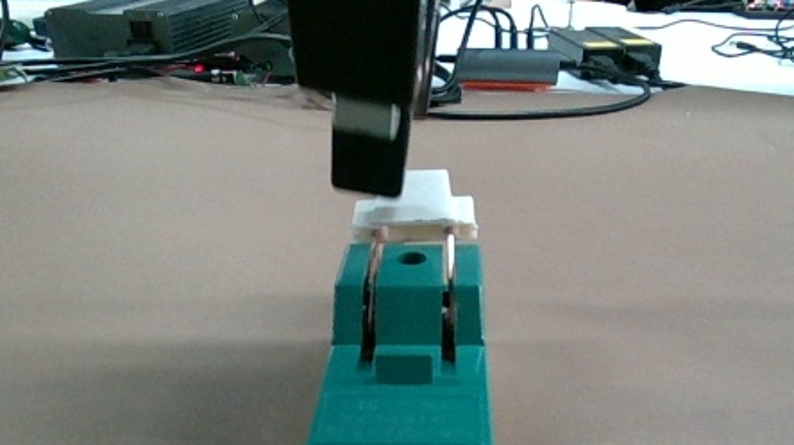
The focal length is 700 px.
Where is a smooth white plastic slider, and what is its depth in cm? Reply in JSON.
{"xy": [424, 209], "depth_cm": 21.4}
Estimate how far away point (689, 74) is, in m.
0.693
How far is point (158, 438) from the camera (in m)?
0.203
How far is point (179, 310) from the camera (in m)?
0.270
